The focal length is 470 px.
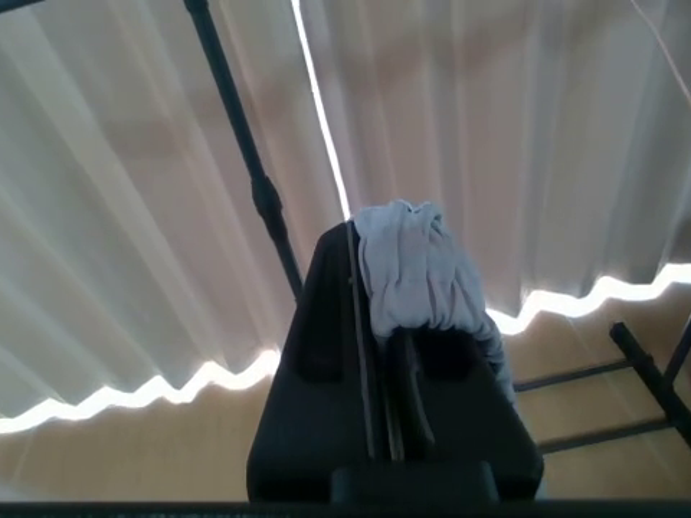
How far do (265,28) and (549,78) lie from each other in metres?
0.514

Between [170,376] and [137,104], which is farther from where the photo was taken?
[170,376]

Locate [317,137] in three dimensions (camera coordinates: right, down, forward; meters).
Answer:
(-0.056, -0.229, 0.873)

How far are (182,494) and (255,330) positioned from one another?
444 mm

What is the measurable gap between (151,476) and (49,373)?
0.412 meters

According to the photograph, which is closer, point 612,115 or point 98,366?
point 612,115

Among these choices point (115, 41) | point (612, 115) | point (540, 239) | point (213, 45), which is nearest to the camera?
point (213, 45)

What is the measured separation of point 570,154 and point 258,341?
0.891 meters

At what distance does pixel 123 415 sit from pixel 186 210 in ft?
2.477

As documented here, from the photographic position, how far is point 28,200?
0.874 metres

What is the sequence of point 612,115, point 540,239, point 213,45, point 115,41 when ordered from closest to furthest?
1. point 213,45
2. point 115,41
3. point 612,115
4. point 540,239

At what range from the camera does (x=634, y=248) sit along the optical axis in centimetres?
121.1

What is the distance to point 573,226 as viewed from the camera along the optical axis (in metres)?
1.126

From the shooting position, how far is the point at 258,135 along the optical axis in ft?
2.827

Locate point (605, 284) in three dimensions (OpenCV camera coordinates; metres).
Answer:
(0.702, 0.068, 1.290)

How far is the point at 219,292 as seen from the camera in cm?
112.3

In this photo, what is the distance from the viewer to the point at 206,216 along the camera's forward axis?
96.2 centimetres

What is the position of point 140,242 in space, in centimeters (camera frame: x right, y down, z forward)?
(-44.7, -3.7, 99.3)

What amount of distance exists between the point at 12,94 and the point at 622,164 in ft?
3.854

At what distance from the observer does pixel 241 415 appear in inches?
50.12

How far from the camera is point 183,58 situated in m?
0.736

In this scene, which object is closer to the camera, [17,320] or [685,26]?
[685,26]

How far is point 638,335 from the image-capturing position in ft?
4.016
